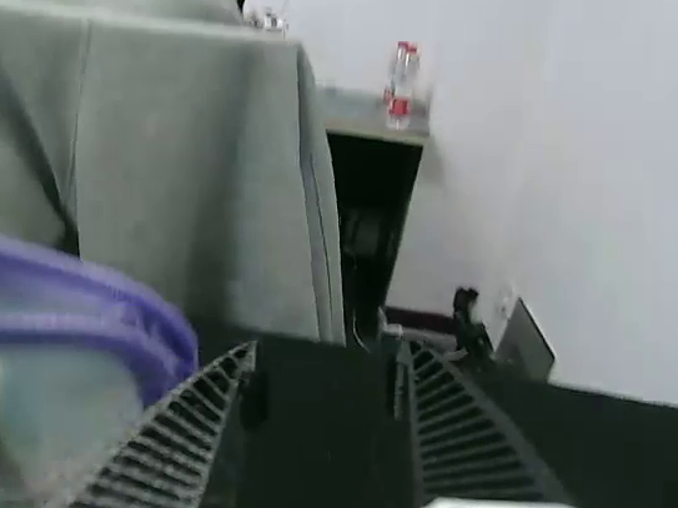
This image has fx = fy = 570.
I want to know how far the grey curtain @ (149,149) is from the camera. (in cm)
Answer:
57.5 centimetres.
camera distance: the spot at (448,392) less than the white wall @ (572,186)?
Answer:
Yes.
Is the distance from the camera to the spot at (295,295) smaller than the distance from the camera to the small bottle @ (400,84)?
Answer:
Yes.
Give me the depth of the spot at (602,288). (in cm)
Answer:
Looks like 113.4 centimetres.
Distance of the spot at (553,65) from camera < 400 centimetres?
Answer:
Yes.
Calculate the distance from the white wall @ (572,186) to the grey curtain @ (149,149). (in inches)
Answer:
roughly 41.4 inches
